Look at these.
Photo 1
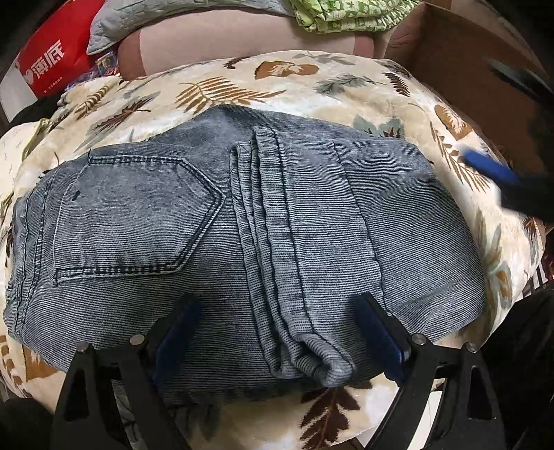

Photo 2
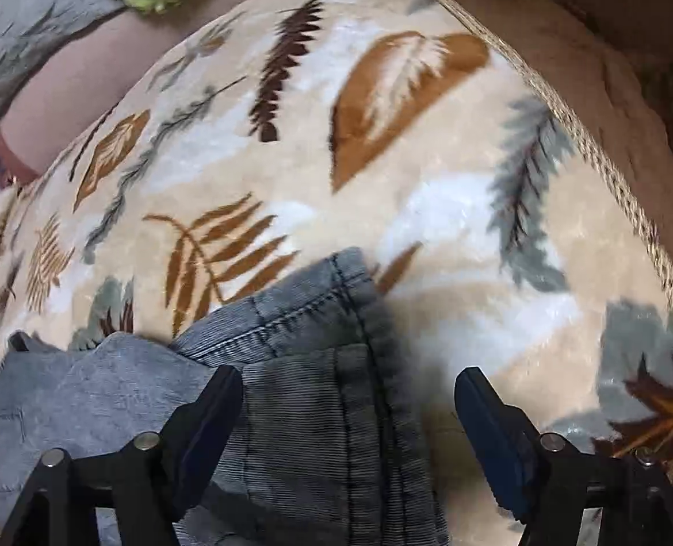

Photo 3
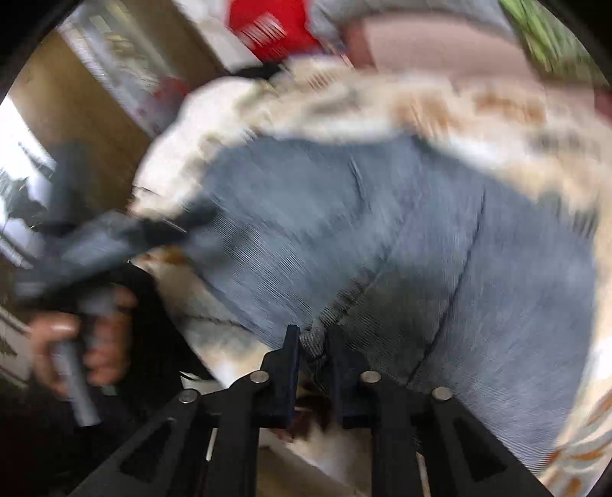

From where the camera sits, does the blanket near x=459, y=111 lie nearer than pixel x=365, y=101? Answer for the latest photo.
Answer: yes
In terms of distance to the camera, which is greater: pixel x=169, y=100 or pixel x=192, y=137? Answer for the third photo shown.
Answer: pixel x=169, y=100
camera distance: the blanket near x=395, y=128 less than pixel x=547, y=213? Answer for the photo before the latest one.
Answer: no
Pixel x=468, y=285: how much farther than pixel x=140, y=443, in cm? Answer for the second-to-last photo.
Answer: 10.0
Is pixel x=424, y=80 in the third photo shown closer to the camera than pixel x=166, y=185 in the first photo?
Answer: no
